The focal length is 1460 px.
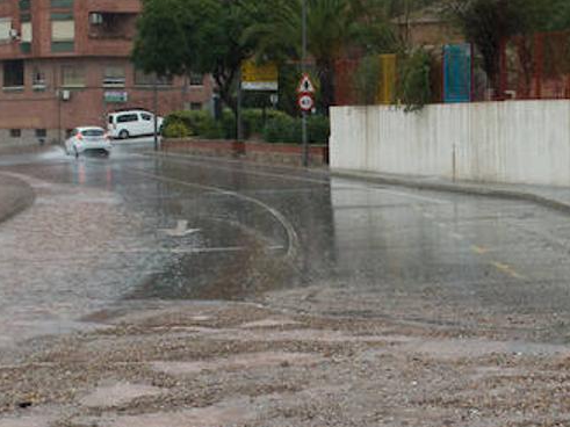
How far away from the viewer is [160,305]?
13709 mm

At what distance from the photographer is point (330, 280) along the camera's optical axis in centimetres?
1546

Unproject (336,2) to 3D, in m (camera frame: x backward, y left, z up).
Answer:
(-66.99, -2.33, 9.63)

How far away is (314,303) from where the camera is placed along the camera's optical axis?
13396 mm

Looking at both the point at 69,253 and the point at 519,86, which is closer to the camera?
the point at 69,253

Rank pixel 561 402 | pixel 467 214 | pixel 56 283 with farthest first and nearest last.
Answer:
1. pixel 467 214
2. pixel 56 283
3. pixel 561 402

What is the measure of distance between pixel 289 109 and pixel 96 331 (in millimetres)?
66650

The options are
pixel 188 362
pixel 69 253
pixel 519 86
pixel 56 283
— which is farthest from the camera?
pixel 519 86

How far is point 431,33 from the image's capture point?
240ft

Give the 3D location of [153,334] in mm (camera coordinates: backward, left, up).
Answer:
(-11483, 996, -931)

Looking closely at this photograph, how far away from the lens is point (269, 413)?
25.9 feet

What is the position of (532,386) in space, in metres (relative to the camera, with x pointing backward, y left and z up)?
(-8.26, -1.40, -0.99)

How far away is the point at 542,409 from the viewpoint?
758cm

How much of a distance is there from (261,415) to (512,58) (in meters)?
30.8

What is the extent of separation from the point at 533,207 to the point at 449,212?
7.40 ft

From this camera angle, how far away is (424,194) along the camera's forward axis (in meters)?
34.1

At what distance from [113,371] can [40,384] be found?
53 centimetres

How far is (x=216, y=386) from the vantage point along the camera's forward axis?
8.84 m

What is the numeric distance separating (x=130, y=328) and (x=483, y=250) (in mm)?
7511

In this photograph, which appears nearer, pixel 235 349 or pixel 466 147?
pixel 235 349

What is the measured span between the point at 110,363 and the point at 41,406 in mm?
1525

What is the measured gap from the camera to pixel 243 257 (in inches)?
739
